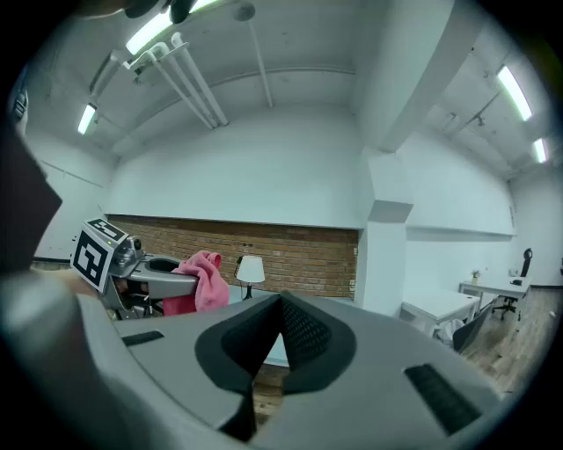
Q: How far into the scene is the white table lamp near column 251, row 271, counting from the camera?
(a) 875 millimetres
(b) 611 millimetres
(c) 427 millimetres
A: a
